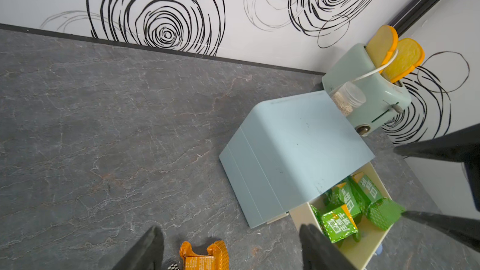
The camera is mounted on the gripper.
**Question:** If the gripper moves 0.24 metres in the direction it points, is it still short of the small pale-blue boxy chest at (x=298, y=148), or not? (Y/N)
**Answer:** N

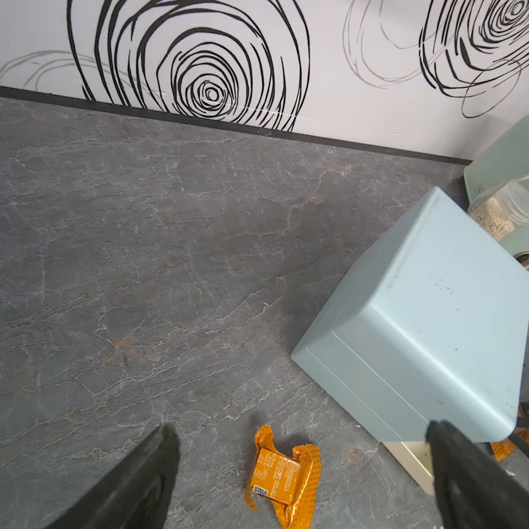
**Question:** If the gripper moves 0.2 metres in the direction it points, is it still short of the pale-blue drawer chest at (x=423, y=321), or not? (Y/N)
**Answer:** N

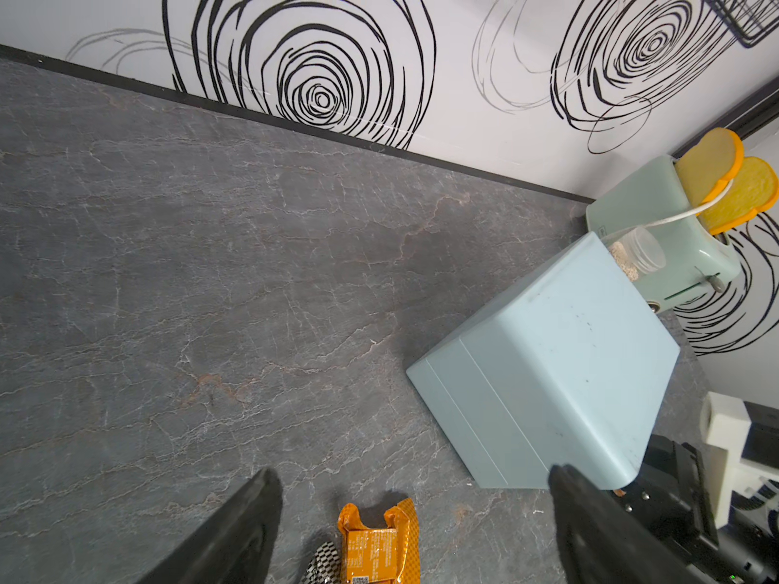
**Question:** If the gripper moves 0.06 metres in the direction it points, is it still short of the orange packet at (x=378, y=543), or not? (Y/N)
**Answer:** Y

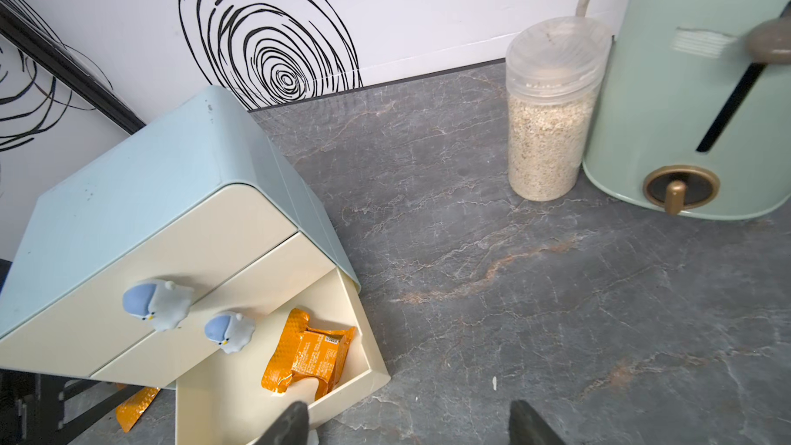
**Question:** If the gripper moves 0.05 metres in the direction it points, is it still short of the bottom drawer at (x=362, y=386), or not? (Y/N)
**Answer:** Y

